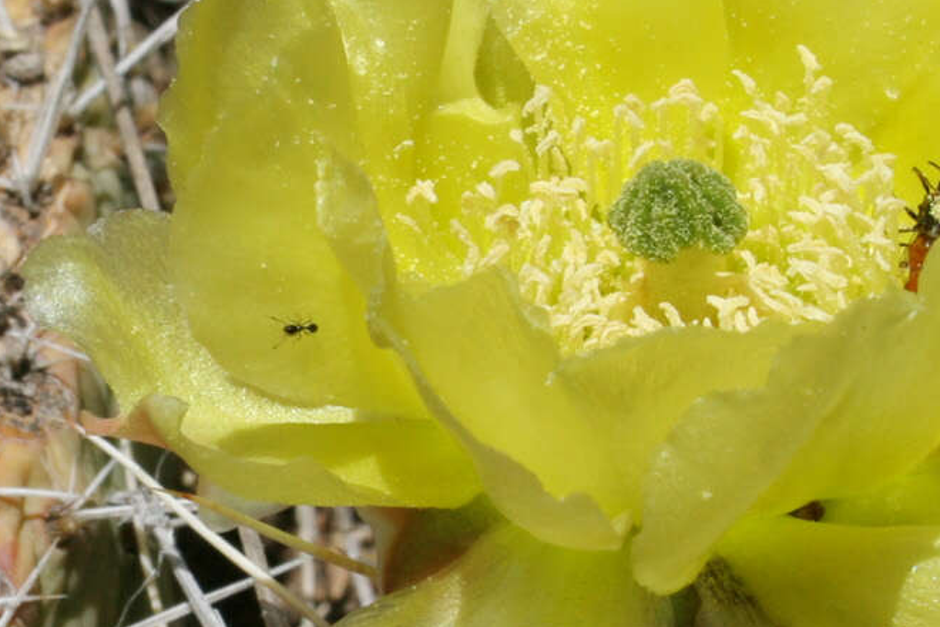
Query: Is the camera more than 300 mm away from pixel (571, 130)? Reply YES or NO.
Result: NO
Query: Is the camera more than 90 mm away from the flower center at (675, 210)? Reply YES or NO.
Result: YES
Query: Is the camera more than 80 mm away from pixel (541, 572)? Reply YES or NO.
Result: YES
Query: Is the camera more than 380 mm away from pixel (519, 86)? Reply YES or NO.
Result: NO
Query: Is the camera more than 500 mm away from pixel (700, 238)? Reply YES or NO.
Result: NO
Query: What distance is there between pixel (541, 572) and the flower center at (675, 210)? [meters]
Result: Around 0.03 m, point to point.
